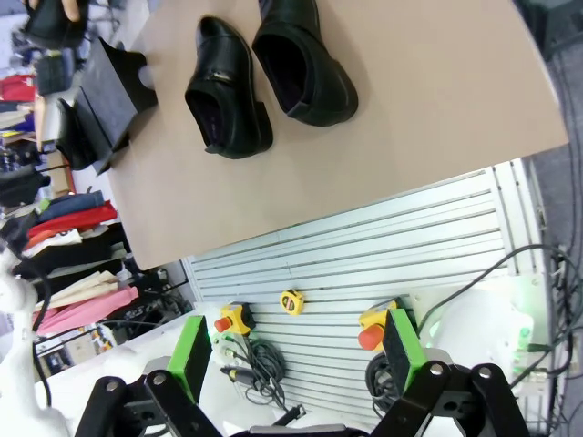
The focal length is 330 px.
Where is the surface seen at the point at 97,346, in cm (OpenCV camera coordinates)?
(-205.3, 130.3, 294.3)

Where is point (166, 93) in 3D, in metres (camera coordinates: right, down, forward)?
(-0.281, -0.297, 0.673)

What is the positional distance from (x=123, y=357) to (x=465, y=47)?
3.293 ft

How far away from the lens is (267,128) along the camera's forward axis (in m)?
0.49

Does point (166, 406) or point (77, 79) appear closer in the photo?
point (166, 406)

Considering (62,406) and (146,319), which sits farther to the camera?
(146,319)

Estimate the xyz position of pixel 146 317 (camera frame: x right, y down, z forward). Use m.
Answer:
(-1.666, 1.074, 3.474)

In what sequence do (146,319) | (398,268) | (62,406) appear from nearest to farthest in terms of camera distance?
1. (398,268)
2. (62,406)
3. (146,319)

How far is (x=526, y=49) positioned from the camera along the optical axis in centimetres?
23.9

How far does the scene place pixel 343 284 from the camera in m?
0.67

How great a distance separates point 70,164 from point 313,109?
0.90 metres

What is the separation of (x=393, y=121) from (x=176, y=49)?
499 millimetres

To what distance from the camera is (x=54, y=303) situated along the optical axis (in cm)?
149.9

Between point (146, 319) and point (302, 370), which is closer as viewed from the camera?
point (302, 370)

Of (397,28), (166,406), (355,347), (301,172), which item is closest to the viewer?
(166,406)

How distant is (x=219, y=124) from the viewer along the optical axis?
0.47 meters

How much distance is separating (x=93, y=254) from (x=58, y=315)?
42.7cm

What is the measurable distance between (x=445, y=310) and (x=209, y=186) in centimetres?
50.4

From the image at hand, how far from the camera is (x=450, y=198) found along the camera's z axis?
18.74 inches

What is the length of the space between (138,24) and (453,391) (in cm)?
332.6

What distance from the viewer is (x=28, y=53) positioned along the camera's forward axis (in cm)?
414.7

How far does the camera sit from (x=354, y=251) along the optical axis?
63.0 cm

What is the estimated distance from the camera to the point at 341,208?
0.46 m
